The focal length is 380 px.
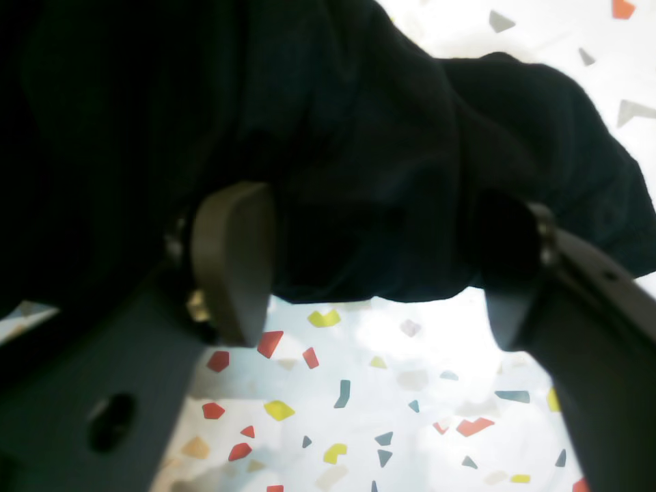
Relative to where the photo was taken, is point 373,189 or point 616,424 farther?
point 373,189

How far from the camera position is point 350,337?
0.523ft

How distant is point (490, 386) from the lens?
6.23 inches

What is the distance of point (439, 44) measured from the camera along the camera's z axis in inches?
5.21

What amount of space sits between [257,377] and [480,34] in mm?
163

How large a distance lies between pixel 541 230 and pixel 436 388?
111 millimetres

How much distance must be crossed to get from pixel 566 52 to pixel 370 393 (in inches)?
6.18

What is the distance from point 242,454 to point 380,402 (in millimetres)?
68

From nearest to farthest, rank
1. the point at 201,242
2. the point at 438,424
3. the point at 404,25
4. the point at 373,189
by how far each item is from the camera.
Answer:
1. the point at 201,242
2. the point at 373,189
3. the point at 404,25
4. the point at 438,424

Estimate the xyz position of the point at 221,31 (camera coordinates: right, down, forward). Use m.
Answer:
(-0.032, -0.065, 0.117)

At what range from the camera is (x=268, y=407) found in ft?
0.56

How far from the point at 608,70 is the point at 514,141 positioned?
6.6 cm

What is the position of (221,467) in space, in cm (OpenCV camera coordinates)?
(-4.8, 10.1, 17.8)

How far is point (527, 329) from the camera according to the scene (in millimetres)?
81

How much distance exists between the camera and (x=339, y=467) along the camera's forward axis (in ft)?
0.57

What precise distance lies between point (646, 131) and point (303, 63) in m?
0.13

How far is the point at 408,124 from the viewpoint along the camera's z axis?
10.9cm

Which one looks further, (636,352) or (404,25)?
(404,25)

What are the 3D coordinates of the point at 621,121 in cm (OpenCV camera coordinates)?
(11.3, -4.8, 13.1)

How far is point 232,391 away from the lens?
0.17 metres

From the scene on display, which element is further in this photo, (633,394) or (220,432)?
(220,432)

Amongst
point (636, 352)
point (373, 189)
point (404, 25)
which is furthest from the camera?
point (404, 25)

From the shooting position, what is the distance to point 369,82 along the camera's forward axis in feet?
0.39
